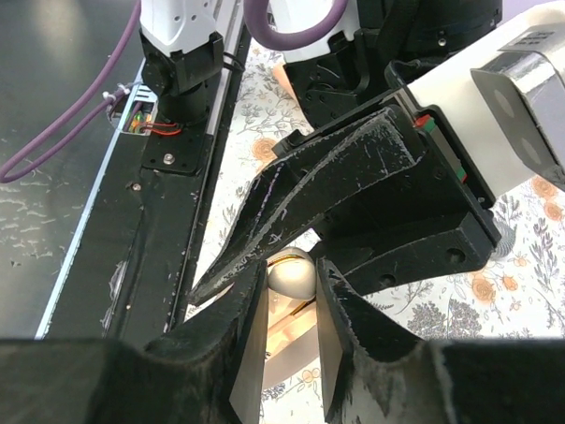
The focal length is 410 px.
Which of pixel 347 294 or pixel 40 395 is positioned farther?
pixel 347 294

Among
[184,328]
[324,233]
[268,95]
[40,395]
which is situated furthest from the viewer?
[268,95]

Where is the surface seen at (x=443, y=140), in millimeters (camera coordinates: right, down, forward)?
(62, -27, 154)

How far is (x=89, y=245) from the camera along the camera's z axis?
0.47 metres

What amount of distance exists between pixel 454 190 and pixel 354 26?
132 millimetres

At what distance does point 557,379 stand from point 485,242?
14.0 cm

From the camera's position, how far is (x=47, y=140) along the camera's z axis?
1.746ft

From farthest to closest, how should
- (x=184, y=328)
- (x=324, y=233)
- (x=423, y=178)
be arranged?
(x=324, y=233) > (x=423, y=178) > (x=184, y=328)

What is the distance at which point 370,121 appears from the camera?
0.477 feet

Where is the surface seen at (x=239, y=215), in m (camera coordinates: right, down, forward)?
(-0.022, 0.002, 0.210)

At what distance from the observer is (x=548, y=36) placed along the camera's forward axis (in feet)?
0.35

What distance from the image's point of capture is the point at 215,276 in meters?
0.18

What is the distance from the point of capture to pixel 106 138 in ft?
1.78

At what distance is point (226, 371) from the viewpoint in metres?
0.07

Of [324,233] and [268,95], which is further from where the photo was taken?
[268,95]

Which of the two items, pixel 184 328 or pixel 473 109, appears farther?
pixel 473 109

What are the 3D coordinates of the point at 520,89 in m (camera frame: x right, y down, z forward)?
(0.062, -0.032, 0.104)

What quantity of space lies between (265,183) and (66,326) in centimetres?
33.3

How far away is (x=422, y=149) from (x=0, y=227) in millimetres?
497

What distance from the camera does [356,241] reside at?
0.646 feet

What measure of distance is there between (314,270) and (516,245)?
0.48 metres

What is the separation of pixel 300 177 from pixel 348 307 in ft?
0.36

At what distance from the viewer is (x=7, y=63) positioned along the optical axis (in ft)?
1.94
